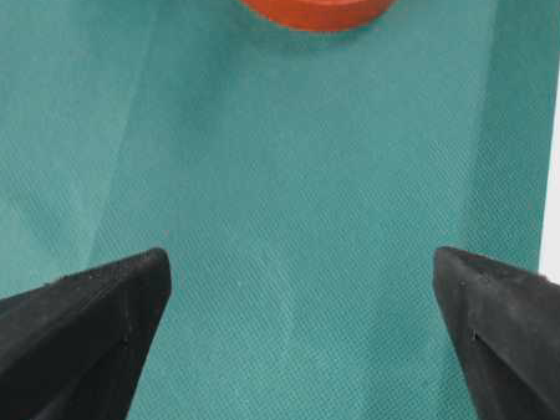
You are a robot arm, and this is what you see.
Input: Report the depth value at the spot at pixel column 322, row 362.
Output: 252 mm
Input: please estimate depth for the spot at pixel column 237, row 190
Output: 267 mm
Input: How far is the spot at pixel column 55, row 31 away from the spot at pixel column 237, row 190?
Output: 83 mm
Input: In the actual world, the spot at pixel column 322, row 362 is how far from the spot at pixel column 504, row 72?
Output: 124 mm
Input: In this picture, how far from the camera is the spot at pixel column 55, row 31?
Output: 278 mm
